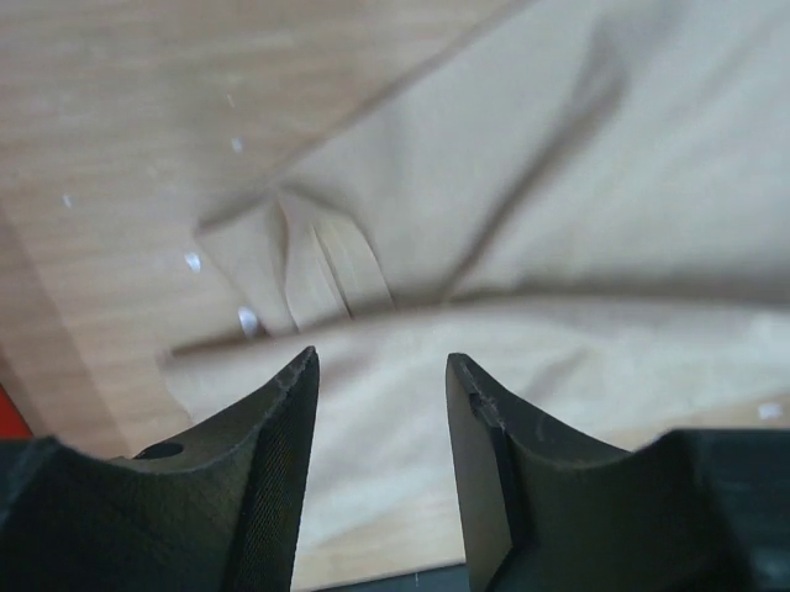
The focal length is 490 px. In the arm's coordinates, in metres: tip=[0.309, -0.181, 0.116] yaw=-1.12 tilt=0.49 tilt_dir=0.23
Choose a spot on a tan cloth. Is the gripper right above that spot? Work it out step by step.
Tan cloth: at (596, 153)
Where the gripper would land: (363, 254)
Offset right in the picture ≈ 0.114 m
Offset up in the picture ≈ 0.048 m
Picture right, in the arm's axes = (cos(yaw), sin(yaw)) = (cos(-1.12), sin(-1.12)) = (0.436, -0.900)
Picture up, in the arm's axes = (-sin(yaw), cos(yaw)) = (0.900, 0.436)
Move = offset right · picture right + offset up · picture up = 0.114 · (0.436, -0.900) + 0.048 · (0.900, 0.436) = (0.093, -0.082) m
New position = tip + move = (0.309, -0.181) + (0.093, -0.082) = (0.402, -0.263) m
Length of the move = √(0.093² + (-0.082)²) = 0.124 m
Lined up (within 0.02 m)? 0.124 ≥ 0.02, so no
